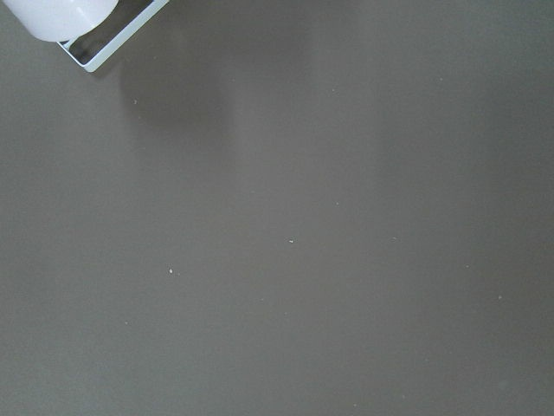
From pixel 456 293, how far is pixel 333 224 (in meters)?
0.13

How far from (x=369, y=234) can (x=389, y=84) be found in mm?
137

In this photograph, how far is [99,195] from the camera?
355 millimetres

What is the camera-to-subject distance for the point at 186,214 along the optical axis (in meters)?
0.36

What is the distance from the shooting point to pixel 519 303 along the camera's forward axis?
1.203 ft

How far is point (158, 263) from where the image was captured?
35.6cm

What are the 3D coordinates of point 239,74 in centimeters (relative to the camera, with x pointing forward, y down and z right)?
(36.0, -12.1, -3.4)

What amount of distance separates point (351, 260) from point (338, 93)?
0.495 feet

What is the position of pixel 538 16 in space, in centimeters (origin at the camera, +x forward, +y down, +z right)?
(37.0, -18.0, 24.2)

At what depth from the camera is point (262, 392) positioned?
0.36 metres

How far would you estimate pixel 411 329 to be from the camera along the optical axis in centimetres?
36.3

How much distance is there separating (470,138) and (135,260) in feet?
1.05

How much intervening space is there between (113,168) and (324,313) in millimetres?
226

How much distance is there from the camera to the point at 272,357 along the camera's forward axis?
358 millimetres

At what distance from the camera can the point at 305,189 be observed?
36.1cm

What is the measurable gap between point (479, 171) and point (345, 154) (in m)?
0.12

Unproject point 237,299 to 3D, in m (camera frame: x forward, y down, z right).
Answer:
(0.357, 0.079, -0.035)

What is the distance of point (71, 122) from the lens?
13.97 inches
